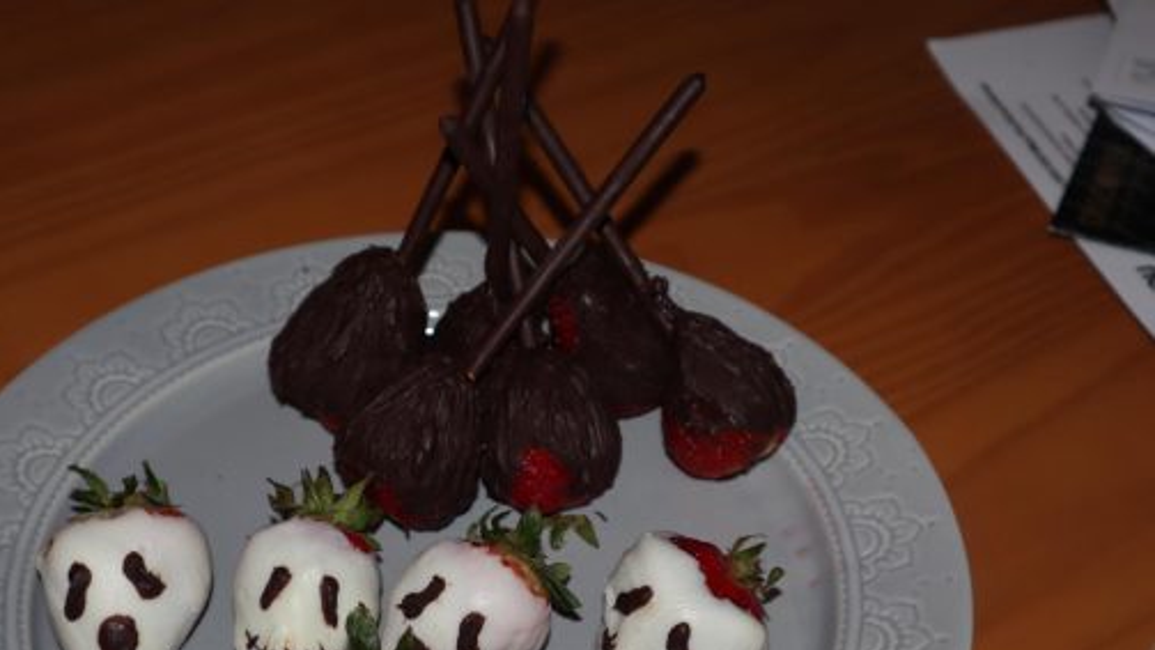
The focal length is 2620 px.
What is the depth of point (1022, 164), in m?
0.713
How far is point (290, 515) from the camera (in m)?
0.562
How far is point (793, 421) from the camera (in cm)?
59.9
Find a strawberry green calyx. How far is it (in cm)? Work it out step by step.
Location: (533, 547)
Edges: (487, 513), (579, 600)
Span in pixels = sqrt((579 - 487)^2 + (600 - 513)^2) = 127 px
Actual span: about 2.6 cm
Distance = focal length * actual span / span in pixels = 2620 * 2.6 / 127 = 53.6 cm
